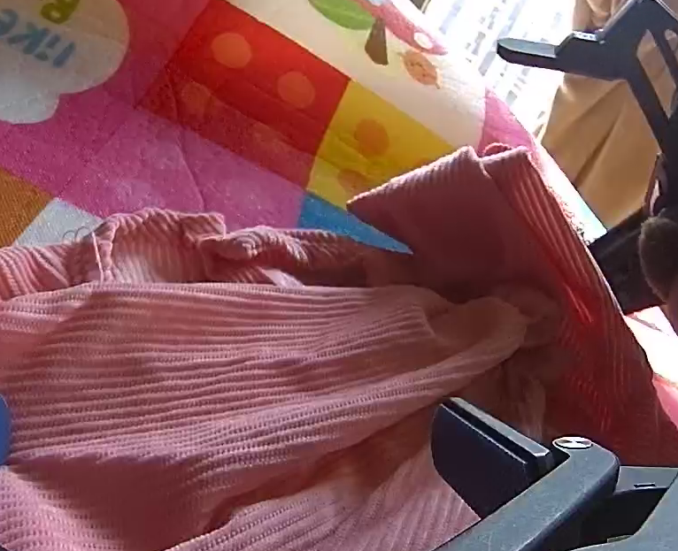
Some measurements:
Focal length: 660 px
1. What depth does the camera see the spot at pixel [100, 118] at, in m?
0.287 m
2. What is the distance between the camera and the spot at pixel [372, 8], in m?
0.411 m
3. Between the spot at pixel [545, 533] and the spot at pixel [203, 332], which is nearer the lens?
the spot at pixel [545, 533]
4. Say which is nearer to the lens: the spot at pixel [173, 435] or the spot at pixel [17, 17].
the spot at pixel [173, 435]
